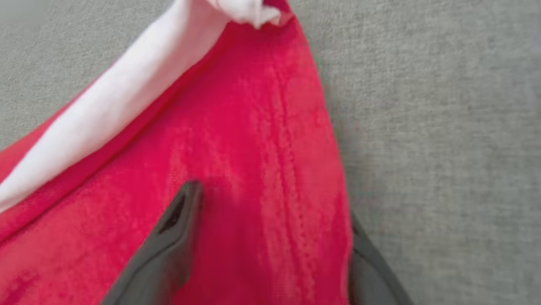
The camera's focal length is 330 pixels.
[request] Roughly how far is pixel column 425, row 136 from pixel column 68, row 16 in the actual scene? In metres, please.
[reply] The actual distance between pixel column 425, row 136 and pixel column 68, row 16 is close to 0.193 m.
[request] How far does the camera sit from pixel column 163, row 3? In metres, please.
[reply] Pixel column 163, row 3 appears at a camera distance of 0.144 m.
[request] So how far away from us is pixel column 45, row 17 in this picture? In metres, please.
[reply] Measured from the camera, pixel column 45, row 17 is 0.188 m away.
[request] What's the camera depth reading for pixel column 53, row 34? In metres, please.
[reply] The distance between the camera and pixel column 53, row 34 comes out to 0.177 m.
[request] What's the z-distance of pixel column 425, row 136 from the camera? In metres, please.
[reply] Along the camera's viewing axis, pixel column 425, row 136 is 0.082 m out.
[request] depth check: pixel column 68, row 16 beyond pixel column 481, row 193?
[reply] yes
[request] Please tell me the depth of pixel column 464, row 248 as seen from the camera. In metres, please.
[reply] The distance between the camera and pixel column 464, row 248 comes out to 0.073 m.
